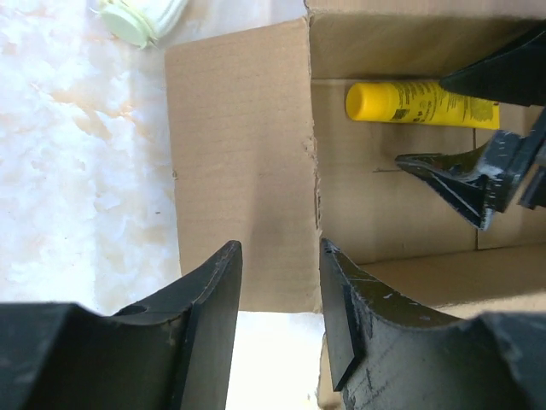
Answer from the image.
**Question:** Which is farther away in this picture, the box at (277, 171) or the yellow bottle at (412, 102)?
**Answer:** the yellow bottle

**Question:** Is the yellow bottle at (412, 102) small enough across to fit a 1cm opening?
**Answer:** nope

